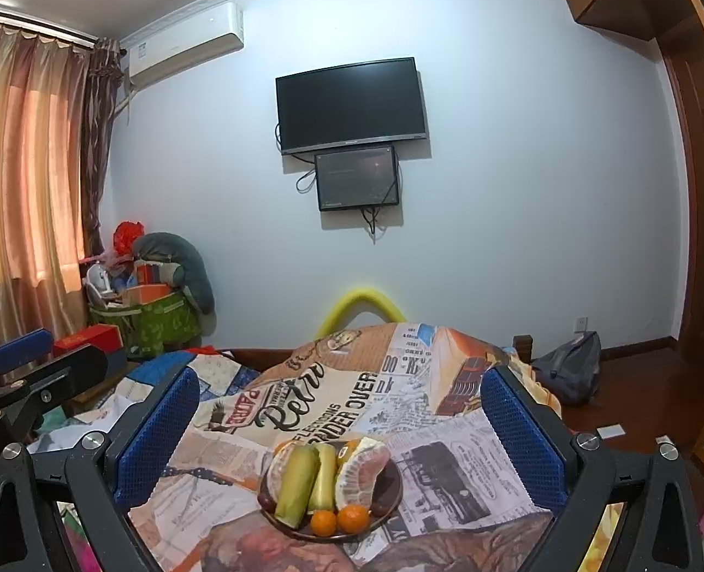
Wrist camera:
1. So how far away from us is the spot at x=226, y=431 in this picture? No need to be exact.
535 millimeters
2. What's the camera's distance to the spot at x=586, y=421? No need to be exact.
1196 millimeters
3. Tell me the distance from the viewpoint to the plate located at x=395, y=493. No need to be exact.
377 millimeters
4. What's the depth of the cloth located at x=457, y=438 in this frame? No need to be exact.
489 millimeters
5. What's the camera depth reading for the spot at x=372, y=119? No need to be exact.
1474 millimeters
6. How far into the scene is the spot at x=391, y=289, counting from the camera? No need to be exact.
1728 millimeters
